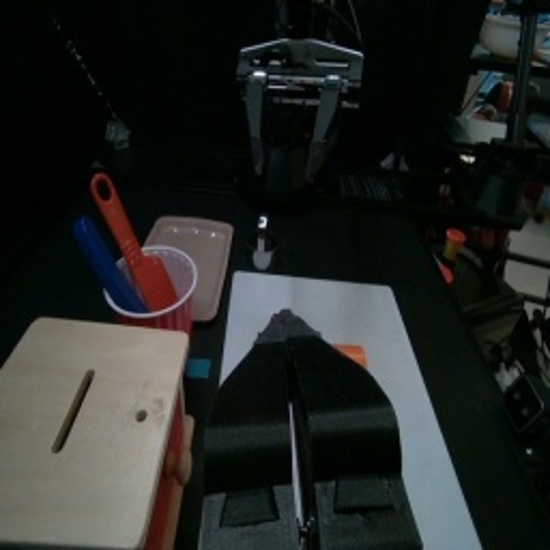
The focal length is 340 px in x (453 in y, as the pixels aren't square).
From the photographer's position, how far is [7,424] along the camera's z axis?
0.247 meters

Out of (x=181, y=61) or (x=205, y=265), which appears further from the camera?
(x=181, y=61)

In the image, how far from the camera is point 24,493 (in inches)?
8.67

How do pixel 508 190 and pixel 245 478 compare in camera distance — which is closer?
pixel 245 478

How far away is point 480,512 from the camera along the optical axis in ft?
1.134

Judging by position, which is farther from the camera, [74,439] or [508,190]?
[508,190]

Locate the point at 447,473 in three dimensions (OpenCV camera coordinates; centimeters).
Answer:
(19.0, 16.2, 36.8)

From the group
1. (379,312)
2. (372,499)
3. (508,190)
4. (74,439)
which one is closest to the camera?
(372,499)

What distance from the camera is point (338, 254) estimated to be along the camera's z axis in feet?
2.035

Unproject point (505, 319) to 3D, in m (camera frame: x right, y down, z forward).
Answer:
(0.617, 0.083, 0.895)

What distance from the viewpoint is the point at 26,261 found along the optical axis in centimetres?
54.1

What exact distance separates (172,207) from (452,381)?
55.1 cm

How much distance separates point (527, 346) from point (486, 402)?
63.9cm

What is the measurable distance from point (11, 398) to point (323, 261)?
1.507 ft

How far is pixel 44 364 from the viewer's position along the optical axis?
28.1cm

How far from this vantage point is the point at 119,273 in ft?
1.174

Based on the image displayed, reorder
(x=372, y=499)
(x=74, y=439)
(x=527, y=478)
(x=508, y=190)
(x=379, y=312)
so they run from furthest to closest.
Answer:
(x=508, y=190) > (x=379, y=312) > (x=527, y=478) > (x=74, y=439) > (x=372, y=499)

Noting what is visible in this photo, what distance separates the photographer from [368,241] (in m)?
0.657

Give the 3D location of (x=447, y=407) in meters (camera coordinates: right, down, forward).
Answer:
(0.219, 0.124, 0.425)

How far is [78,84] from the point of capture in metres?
0.708

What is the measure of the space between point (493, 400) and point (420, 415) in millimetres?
110

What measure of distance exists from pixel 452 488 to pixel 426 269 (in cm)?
32.6

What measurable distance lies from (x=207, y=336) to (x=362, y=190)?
19.76 inches
